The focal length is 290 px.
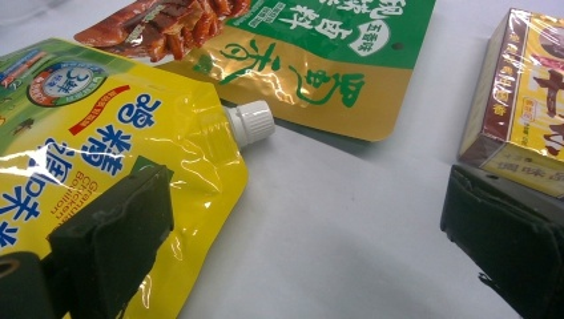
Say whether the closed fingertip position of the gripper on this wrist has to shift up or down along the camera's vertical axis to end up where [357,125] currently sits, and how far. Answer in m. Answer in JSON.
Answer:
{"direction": "up", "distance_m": 0.025}

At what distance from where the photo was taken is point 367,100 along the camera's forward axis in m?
0.165

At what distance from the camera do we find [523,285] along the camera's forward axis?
2.49 inches

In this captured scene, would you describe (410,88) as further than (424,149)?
Yes

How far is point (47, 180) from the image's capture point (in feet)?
0.435

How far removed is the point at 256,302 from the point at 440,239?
0.089 meters

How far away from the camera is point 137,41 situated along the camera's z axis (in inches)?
8.13

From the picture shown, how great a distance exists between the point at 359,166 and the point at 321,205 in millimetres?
31

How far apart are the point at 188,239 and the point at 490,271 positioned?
10.7cm

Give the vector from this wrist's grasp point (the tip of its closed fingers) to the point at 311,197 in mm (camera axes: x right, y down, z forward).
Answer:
(7, 13, 35)

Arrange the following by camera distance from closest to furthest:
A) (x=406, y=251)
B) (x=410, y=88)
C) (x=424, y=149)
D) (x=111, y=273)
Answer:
(x=111, y=273) < (x=406, y=251) < (x=424, y=149) < (x=410, y=88)

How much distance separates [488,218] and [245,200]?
104 millimetres

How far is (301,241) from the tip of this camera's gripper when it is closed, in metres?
0.040

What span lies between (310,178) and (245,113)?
0.157ft

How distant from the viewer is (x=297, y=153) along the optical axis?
160 mm

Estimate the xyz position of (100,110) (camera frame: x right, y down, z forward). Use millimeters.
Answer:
(-93, -25, 148)

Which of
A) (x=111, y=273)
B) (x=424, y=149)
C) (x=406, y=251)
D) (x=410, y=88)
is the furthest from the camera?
(x=410, y=88)

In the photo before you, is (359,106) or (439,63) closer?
(359,106)

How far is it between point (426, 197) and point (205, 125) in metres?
0.116

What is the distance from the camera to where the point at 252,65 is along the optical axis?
0.618ft

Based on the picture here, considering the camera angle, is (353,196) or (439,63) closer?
(353,196)

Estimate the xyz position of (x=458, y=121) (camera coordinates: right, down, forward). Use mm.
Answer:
(104, -22, 169)

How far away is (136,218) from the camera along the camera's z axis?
0.070 metres

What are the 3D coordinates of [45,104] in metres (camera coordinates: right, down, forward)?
(-0.124, -0.029, 0.151)

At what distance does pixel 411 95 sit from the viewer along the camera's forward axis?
7.12 inches

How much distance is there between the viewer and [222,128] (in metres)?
0.142

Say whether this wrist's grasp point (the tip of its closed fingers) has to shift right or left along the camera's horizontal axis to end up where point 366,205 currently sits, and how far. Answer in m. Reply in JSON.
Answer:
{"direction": "right", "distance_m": 0.033}
